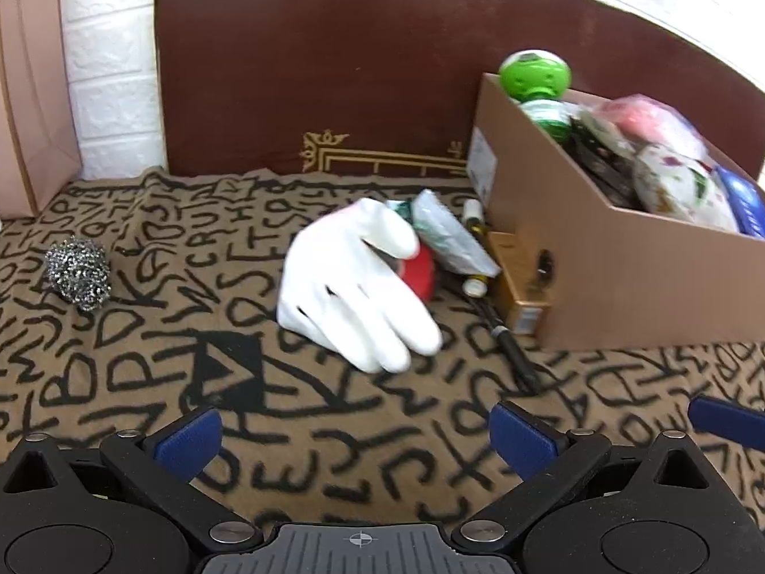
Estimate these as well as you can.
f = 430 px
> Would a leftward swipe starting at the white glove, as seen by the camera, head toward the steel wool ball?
yes
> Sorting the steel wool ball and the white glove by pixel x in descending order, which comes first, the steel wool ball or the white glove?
the white glove
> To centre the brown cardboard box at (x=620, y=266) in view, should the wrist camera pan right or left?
right
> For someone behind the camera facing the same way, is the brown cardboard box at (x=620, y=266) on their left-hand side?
no
